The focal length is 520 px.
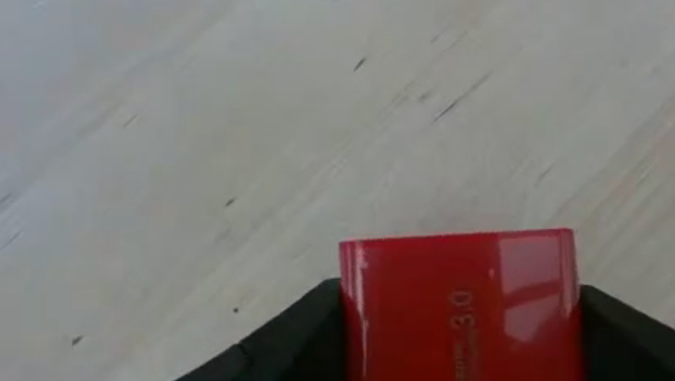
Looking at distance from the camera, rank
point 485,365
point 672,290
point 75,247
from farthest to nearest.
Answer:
1. point 75,247
2. point 672,290
3. point 485,365

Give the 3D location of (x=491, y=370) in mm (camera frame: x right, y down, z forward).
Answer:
(27, 32, 87)

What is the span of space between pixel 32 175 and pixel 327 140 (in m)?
0.072

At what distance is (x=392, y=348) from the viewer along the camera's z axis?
3.60 inches

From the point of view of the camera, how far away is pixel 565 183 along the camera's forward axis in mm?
120

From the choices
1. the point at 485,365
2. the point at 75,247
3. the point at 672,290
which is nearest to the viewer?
the point at 485,365

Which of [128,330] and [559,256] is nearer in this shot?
[559,256]

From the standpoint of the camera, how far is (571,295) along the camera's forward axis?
0.089 metres

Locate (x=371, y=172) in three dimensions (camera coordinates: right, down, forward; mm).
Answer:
(9, -4, 126)

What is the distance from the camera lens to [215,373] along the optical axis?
0.068 m

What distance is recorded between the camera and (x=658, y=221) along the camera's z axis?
0.377 feet

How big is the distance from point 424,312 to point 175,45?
3.69 inches

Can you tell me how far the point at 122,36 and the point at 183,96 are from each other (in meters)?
0.023

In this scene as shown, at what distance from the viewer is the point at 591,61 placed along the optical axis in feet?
0.408

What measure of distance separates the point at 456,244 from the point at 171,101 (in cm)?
8.2

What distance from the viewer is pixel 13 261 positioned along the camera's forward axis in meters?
0.133

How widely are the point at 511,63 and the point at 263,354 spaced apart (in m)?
0.094

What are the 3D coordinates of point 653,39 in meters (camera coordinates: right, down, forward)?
(0.080, -0.039, 0.123)

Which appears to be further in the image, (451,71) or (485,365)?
(451,71)

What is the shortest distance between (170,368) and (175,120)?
0.195 ft

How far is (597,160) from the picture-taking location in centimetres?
12.0

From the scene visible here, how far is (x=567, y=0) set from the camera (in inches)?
5.05
